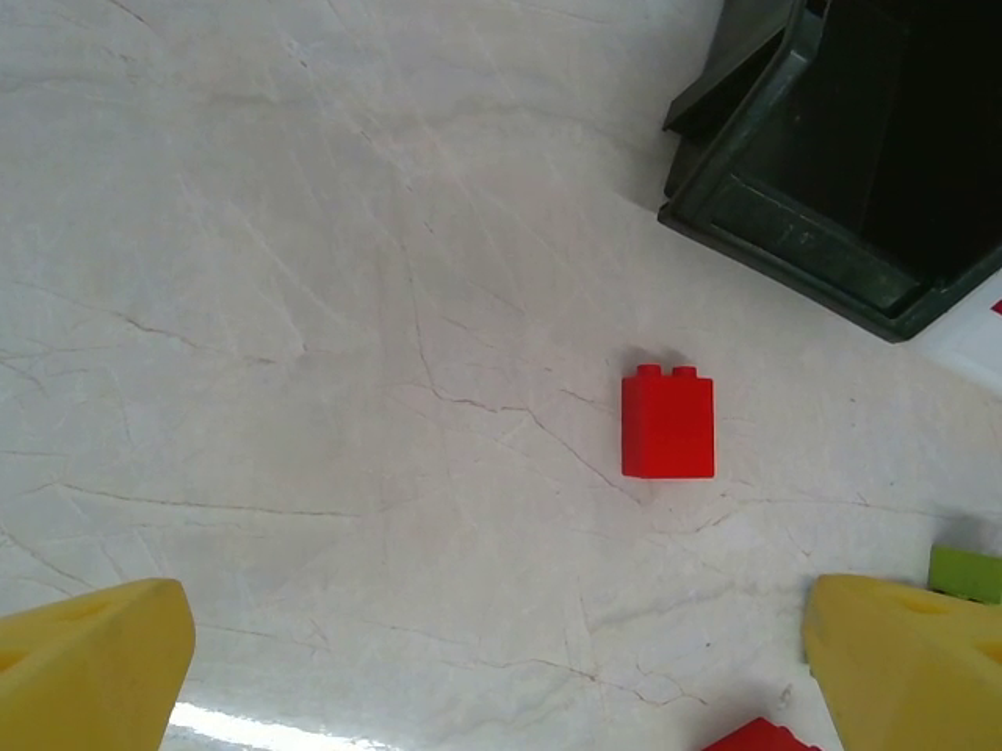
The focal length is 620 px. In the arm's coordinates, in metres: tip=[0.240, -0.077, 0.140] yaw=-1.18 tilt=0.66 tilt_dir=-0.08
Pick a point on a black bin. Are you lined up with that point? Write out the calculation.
Black bin: pixel (836, 165)
Spot straight below the gripper: (374, 523)
Offset right in the picture: about 0.206 m
Offset up in the picture: about 0.153 m
Picture right, in the arm's axes = (cos(yaw), sin(yaw)) = (cos(-1.18), sin(-1.18)) = (0.381, -0.925)
Picture up, in the arm's axes = (-sin(yaw), cos(yaw)) = (0.925, 0.381)
Move = offset right * picture right + offset up * picture up = 0.206 * (0.381, -0.925) + 0.153 * (0.925, 0.381) = (0.220, -0.132) m
New position = tip + move = (0.240, -0.077) + (0.220, -0.132) = (0.460, -0.209) m
Length of the move = sqrt(0.220^2 + (-0.132)^2) = 0.257 m
Lined up (within 0.02 m)? 0.257 >= 0.02, so no
